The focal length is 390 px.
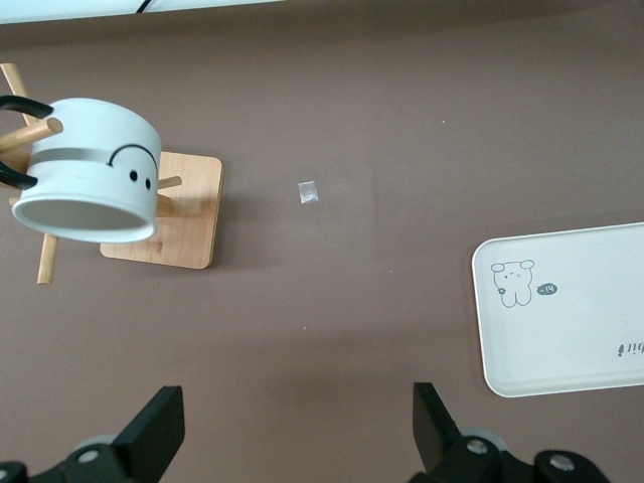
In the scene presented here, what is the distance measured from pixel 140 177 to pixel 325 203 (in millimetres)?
304

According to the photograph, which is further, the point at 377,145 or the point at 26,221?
the point at 377,145

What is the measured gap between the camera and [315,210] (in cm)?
55.7

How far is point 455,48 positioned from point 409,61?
6.9 cm

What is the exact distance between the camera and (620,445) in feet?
1.744

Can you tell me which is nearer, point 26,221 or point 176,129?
point 26,221

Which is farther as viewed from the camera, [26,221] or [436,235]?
[436,235]

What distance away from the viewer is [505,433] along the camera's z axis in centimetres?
53.7

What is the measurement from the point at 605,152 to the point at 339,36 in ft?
1.352

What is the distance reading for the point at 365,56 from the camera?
1.842 feet

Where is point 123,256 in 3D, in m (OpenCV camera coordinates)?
(-0.291, 0.015, 0.559)

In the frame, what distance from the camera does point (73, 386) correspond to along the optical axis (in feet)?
1.843

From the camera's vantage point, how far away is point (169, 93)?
0.570m

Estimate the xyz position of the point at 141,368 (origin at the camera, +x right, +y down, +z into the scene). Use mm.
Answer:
(-265, 177, 559)

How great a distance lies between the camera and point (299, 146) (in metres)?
0.560

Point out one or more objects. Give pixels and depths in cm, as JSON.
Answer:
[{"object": "small pale scrap", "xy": [308, 192], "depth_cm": 55.8}, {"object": "rack", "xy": [191, 229], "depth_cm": 55.6}]

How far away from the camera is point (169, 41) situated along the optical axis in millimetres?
573

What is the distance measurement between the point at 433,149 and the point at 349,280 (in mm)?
220
